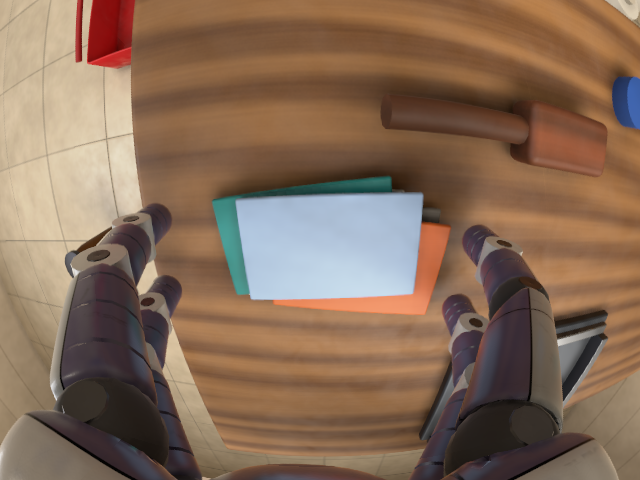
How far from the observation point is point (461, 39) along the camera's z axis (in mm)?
160

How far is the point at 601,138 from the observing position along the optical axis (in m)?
0.148

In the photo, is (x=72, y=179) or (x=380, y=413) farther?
(x=72, y=179)

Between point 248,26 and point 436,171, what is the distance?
175 mm

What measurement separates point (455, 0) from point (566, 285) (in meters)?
0.307

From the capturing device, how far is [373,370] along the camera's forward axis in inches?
10.95

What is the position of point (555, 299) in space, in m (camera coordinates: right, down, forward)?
(0.268, 0.068, 0.248)

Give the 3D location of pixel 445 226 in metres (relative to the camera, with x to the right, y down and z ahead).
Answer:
(0.093, -0.010, 0.201)

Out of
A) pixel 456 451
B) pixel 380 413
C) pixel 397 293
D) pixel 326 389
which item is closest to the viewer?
pixel 456 451

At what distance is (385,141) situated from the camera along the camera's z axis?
19.3 centimetres

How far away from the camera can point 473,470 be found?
1.44 inches

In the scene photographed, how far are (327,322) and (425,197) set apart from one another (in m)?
0.137

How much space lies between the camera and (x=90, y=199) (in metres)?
1.002

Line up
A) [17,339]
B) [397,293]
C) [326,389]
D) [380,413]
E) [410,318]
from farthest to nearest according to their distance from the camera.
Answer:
1. [17,339]
2. [380,413]
3. [326,389]
4. [410,318]
5. [397,293]

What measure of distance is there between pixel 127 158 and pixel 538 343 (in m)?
1.258

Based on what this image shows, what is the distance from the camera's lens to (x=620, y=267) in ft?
0.766

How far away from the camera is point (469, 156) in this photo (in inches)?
7.68

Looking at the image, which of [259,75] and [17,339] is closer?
[259,75]

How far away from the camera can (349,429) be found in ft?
1.068

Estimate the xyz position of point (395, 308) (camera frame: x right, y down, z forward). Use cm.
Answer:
(6.2, 5.6, 22.8)

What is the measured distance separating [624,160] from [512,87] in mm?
189

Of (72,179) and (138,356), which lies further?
(72,179)

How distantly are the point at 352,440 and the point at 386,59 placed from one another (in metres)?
0.442
